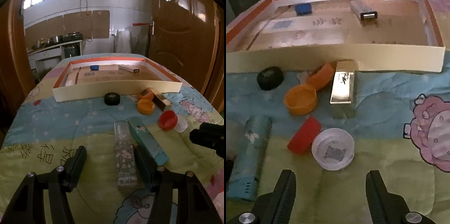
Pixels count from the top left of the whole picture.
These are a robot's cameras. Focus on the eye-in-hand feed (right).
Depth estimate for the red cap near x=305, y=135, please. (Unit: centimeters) ~15.3 cm
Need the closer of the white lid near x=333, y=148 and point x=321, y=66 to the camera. The white lid near x=333, y=148
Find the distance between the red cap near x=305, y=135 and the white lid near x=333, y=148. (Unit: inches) ~0.9 in
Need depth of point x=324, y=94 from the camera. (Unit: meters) ~0.208 m
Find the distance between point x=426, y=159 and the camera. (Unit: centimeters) ~14.7 cm
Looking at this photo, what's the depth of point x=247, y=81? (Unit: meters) ~0.249 m
